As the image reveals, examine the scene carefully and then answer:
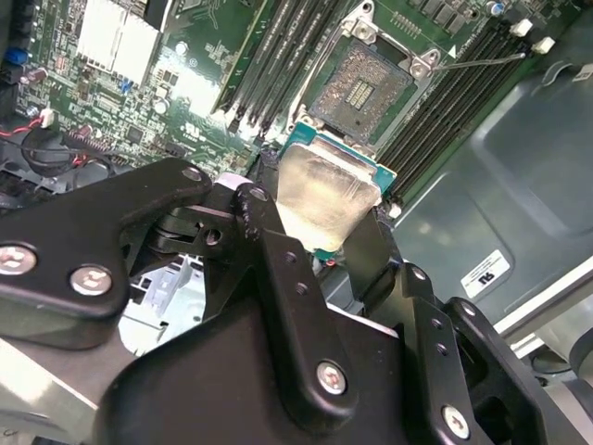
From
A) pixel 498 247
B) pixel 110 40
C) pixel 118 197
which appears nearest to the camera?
pixel 118 197

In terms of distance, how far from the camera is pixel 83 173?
0.307 meters

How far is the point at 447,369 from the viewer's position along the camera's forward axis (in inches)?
3.14

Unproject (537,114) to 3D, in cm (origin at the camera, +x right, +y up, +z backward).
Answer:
(15.7, 6.8, -23.4)

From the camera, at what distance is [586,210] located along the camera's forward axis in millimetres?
177

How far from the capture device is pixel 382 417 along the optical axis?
0.224ft

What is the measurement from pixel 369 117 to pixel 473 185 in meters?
0.088

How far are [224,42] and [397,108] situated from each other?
12.9 cm

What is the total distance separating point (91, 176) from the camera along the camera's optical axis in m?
0.309

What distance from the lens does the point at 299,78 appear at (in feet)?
0.837

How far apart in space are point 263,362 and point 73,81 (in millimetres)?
276

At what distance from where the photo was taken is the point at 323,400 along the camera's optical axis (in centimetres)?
5.7

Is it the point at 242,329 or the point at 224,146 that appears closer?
the point at 242,329

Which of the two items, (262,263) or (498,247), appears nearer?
(262,263)

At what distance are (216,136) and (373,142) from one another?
121 mm

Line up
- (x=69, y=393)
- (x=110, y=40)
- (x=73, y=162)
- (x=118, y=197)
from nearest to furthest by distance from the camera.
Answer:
(x=69, y=393) → (x=118, y=197) → (x=110, y=40) → (x=73, y=162)

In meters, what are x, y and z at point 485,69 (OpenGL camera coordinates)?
(0.131, 0.103, -0.249)

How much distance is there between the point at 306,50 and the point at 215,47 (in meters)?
0.061

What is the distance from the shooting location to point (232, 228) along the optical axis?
4.22 inches

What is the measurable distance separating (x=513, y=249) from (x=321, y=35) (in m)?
0.175

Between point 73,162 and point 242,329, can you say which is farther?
point 73,162

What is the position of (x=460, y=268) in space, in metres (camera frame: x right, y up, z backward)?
(0.105, -0.030, -0.231)

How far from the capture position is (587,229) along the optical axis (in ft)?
0.560
